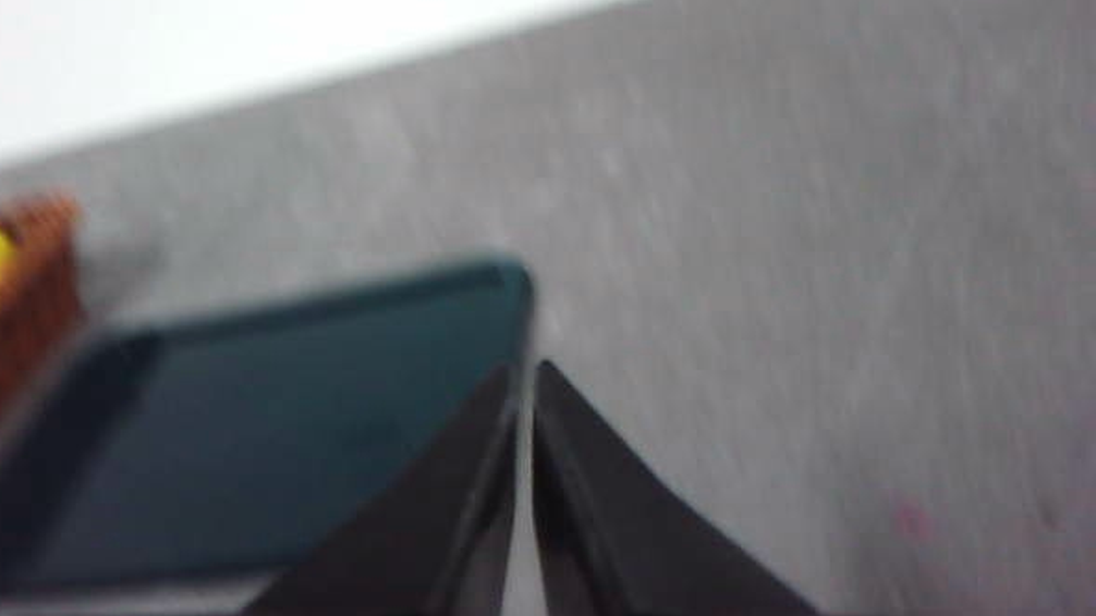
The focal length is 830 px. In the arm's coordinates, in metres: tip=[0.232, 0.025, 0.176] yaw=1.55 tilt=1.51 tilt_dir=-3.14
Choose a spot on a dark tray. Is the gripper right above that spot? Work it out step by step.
Dark tray: pixel (228, 441)
Where the gripper would land: below the image
Error right in the image ≈ -0.185 m
Error up in the image ≈ 0.194 m
Image right, in the arm's axes = (cos(yaw), sin(yaw)) = (cos(1.55), sin(1.55)) = (0.021, 1.000)
Image up, in the arm's axes = (-sin(yaw), cos(yaw)) = (-1.000, 0.021)
Move = error right * image right + error up * image up = -0.185 * (0.021, 1.000) + 0.194 * (-1.000, 0.021) = (-0.198, -0.181) m
Goal = tip + move = (0.232, 0.025) + (-0.198, -0.181) = (0.034, -0.156) m
Distance to move = sqrt((-0.198)^2 + (-0.181)^2) = 0.268 m
Lined up (within 0.02 m)? 0.268 >= 0.02, so no
